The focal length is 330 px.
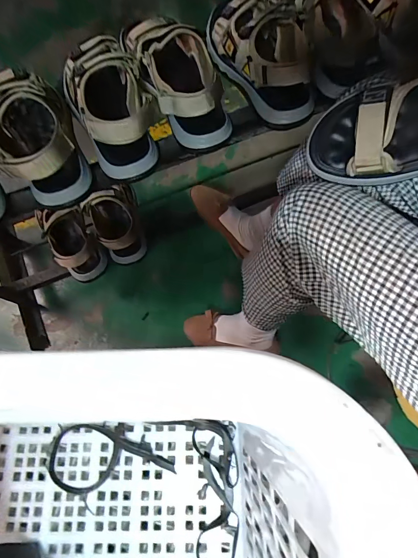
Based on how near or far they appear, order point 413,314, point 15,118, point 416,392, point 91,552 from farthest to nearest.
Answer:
point 15,118, point 91,552, point 416,392, point 413,314

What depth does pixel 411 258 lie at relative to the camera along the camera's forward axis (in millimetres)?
333

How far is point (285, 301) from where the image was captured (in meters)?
0.493

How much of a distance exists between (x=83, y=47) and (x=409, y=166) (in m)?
0.508

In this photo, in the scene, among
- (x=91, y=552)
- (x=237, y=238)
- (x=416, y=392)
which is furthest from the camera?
(x=237, y=238)

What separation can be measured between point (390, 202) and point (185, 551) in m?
0.584

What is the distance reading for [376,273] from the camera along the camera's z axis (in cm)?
34.3

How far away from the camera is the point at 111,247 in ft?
2.397

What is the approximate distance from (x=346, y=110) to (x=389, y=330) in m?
0.258

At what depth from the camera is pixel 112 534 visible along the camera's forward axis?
467 mm

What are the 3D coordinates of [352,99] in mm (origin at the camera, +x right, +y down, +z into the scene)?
(169, -211, 388)

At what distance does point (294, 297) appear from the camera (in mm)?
480

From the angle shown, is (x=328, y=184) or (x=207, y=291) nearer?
(x=328, y=184)

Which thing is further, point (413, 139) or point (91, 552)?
point (91, 552)

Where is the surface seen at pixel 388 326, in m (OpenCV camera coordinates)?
(0.186, 0.049, 0.341)

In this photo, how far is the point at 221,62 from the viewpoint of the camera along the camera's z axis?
1.888 feet

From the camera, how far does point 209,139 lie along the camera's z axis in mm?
502

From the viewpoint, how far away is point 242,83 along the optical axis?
21.52 inches

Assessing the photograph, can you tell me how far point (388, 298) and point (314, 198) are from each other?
0.468ft

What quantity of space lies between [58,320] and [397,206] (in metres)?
0.806

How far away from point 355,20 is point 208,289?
0.621 meters

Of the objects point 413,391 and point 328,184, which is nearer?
point 413,391

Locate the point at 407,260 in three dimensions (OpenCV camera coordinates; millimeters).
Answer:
(200, -19, 332)
